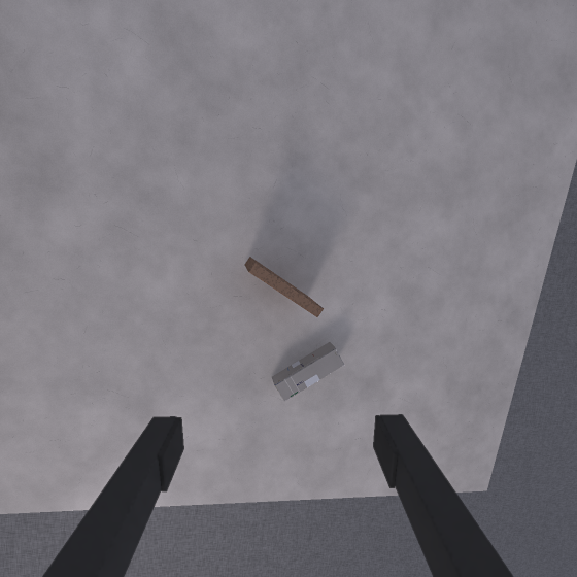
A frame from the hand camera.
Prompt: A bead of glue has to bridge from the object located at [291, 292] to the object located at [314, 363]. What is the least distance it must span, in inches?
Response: 2.2

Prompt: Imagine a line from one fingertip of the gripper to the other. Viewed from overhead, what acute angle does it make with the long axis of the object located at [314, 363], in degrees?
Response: 29

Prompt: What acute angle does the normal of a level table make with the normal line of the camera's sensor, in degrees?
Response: 16

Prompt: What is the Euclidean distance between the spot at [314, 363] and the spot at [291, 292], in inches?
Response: 4.0

